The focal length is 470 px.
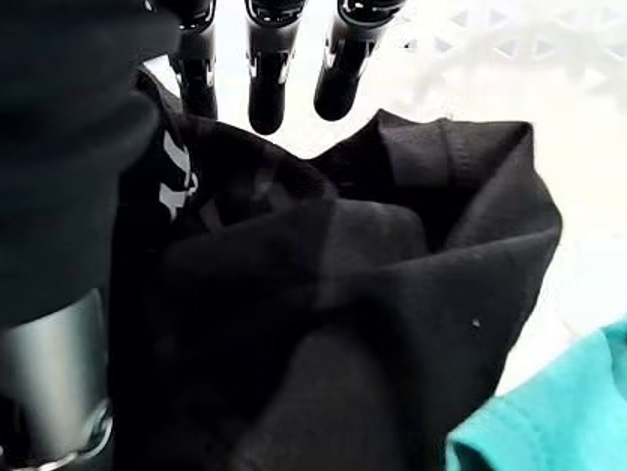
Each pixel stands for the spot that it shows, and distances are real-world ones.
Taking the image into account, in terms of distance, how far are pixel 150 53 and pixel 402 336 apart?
10.3cm

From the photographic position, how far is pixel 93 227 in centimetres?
6.2

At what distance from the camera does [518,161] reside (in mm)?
196

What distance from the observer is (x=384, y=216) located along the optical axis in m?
0.165

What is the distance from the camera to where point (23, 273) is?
0.057 m

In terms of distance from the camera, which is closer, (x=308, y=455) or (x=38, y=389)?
(x=38, y=389)

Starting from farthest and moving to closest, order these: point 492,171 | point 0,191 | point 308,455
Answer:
point 492,171 > point 308,455 > point 0,191

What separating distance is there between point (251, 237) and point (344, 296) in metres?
0.032

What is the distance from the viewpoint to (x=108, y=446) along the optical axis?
0.086 m

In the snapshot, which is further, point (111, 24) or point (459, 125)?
point (459, 125)

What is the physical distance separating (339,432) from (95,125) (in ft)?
0.324

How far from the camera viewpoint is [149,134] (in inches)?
2.65

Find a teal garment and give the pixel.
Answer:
(587,413)

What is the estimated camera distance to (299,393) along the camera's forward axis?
0.406 ft

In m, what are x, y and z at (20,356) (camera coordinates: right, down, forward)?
(-0.043, 0.018, 0.064)

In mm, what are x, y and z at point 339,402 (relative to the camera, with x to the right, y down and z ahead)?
(6, 43, 126)

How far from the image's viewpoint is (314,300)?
5.45 inches

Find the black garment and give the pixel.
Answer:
(339,353)

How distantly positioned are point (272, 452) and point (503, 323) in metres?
0.082
